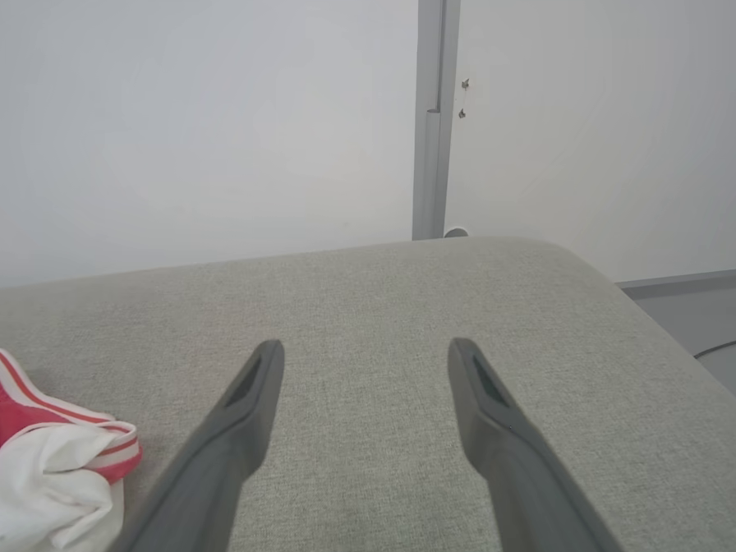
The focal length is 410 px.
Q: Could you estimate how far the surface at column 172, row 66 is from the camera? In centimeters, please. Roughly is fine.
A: The camera is 46 cm from the surface at column 172, row 66.
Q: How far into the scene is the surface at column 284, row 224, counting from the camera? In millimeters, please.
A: Roughly 584 mm from the viewpoint.
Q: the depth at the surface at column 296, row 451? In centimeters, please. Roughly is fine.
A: Its depth is about 23 cm.
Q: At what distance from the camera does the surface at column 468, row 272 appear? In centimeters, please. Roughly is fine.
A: Around 40 cm.
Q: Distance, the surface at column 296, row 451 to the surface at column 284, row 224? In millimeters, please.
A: They're about 402 mm apart.
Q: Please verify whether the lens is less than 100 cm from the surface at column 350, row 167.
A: Yep
